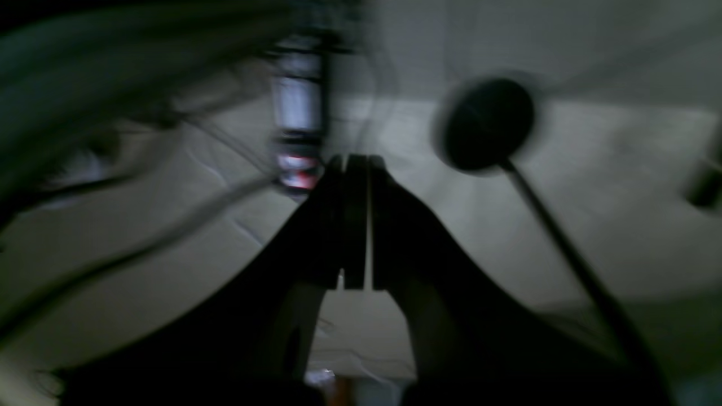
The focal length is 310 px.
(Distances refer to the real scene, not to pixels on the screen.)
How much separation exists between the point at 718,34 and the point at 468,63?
19.0cm

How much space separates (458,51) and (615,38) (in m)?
0.118

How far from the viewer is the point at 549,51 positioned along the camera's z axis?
0.771 feet

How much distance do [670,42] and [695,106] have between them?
0.215 feet

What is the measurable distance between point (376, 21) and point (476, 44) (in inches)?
3.04

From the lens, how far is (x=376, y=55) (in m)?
0.236

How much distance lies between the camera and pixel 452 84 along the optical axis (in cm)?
24.8

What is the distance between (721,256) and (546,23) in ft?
1.150

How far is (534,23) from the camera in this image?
22.5 centimetres

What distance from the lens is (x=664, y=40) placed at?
0.230 meters

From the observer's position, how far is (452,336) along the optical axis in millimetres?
57

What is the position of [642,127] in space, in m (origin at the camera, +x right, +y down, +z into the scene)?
(0.242, -0.066, 0.265)

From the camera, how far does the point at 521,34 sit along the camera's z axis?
22.9cm

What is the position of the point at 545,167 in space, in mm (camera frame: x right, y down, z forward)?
(169, -33, 285)

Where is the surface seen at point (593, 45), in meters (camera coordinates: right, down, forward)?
(0.176, -0.120, 0.232)

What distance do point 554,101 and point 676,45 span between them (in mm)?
93

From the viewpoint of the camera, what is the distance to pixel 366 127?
10.45 inches

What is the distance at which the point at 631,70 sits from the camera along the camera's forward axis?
0.241m
